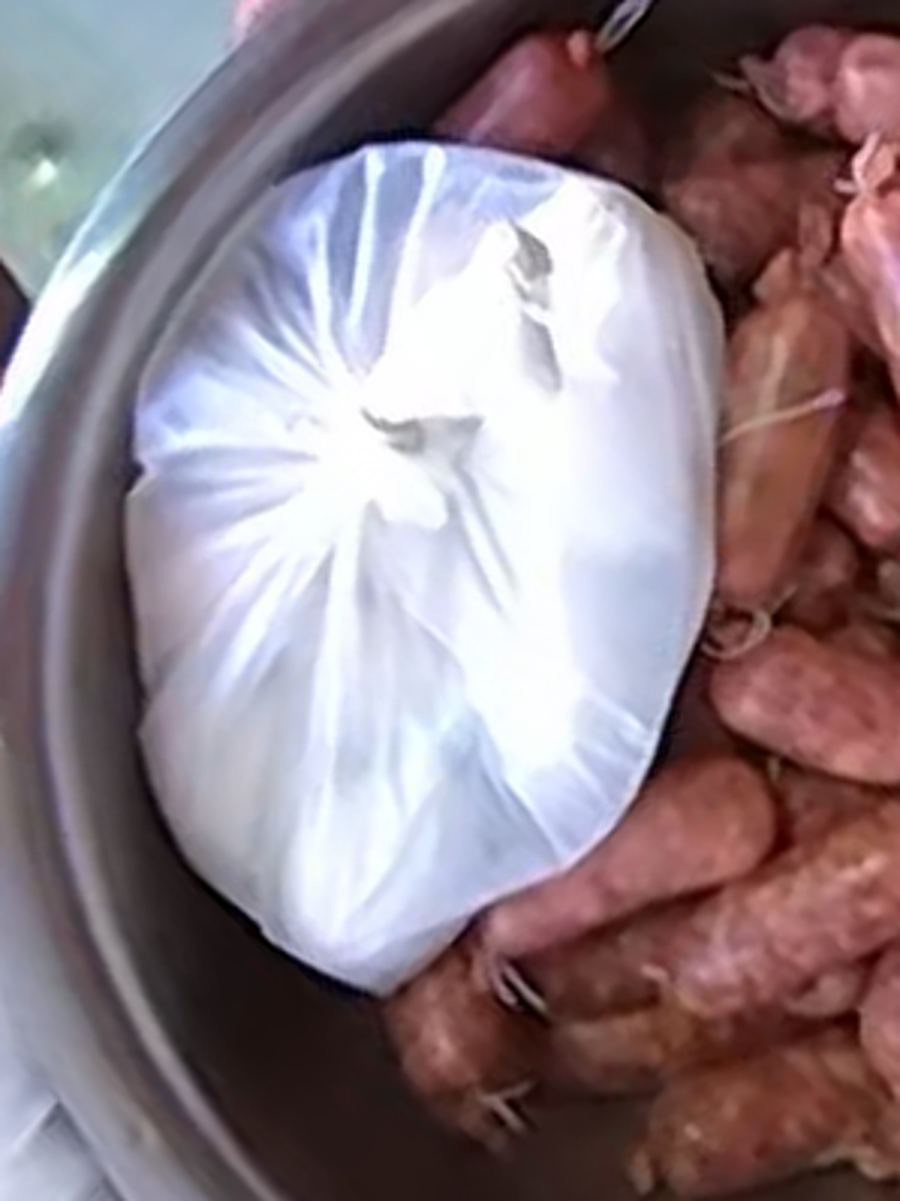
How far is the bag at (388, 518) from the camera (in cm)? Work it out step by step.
Edge pixels: (388, 144), (388, 994)
Real size ≈ 19.7 cm
Size in the image = 994 - 144 = 850 px
Focal length ≈ 2210 px
Depth = focal length × real size / size in the image = 2210 × 19.7 / 850 = 51.2 cm
